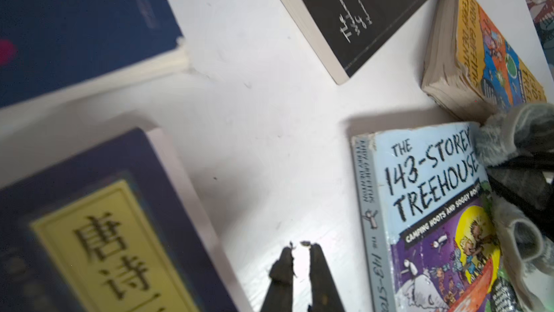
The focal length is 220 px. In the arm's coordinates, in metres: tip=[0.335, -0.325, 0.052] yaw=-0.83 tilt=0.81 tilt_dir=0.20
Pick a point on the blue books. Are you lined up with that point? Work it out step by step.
Blue books: at (67, 11)
Where the gripper would land, going straight down: (270, 236)
Offset right in the picture ≈ -0.092 m
Offset up in the picture ≈ 0.089 m
Picture right, in the arm's axes = (cos(yaw), sin(yaw)) = (cos(-0.83), sin(-0.83)) = (0.675, -0.738)
Picture up, in the arm's axes = (-sin(yaw), cos(yaw)) = (0.738, 0.675)
Move = offset right × picture right + offset up × picture up = -0.092 × (0.675, -0.738) + 0.089 × (0.738, 0.675) = (0.004, 0.128) m
Goal = tip + move = (0.335, -0.325) + (0.004, 0.128) = (0.339, -0.197) m
Length of the move = √(0.004² + 0.128²) = 0.128 m
Lined up (within 0.02 m)? 0.128 ≥ 0.02, so no
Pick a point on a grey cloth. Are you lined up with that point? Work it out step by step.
Grey cloth: at (528, 125)
Where the gripper would land, going straight down: (270, 236)
Offset right in the picture ≈ 0.227 m
Offset up in the picture ≈ 0.072 m
Picture right, in the arm's axes = (cos(yaw), sin(yaw)) = (cos(-0.83), sin(-0.83)) = (0.675, -0.738)
Picture up, in the arm's axes = (-sin(yaw), cos(yaw)) = (0.738, 0.675)
Move = offset right × picture right + offset up × picture up = 0.227 × (0.675, -0.738) + 0.072 × (0.738, 0.675) = (0.206, -0.119) m
Goal = tip + move = (0.335, -0.325) + (0.206, -0.119) = (0.541, -0.444) m
Length of the move = √(0.206² + (-0.119)²) = 0.238 m
Lined up (within 0.02 m)? 0.238 ≥ 0.02, so no
